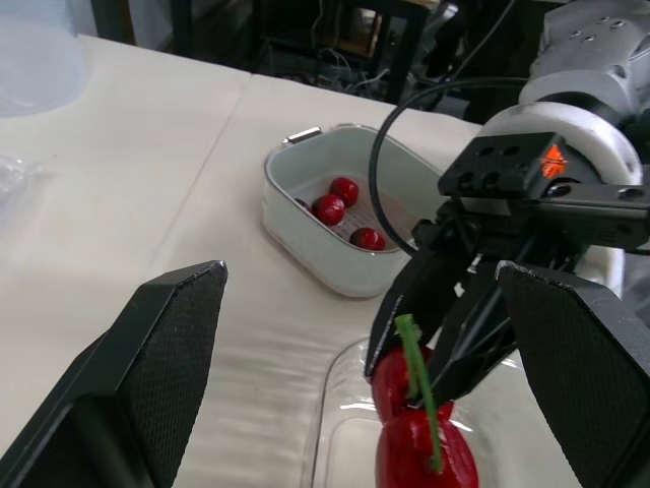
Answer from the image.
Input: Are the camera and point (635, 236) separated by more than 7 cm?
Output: Yes
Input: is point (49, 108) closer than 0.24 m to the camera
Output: No
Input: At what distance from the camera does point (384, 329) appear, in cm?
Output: 13.7 cm
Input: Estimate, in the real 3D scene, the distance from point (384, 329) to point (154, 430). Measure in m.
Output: 0.088 m
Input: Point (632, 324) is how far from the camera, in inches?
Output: 2.6 in
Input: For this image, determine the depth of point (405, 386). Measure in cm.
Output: 11.8 cm
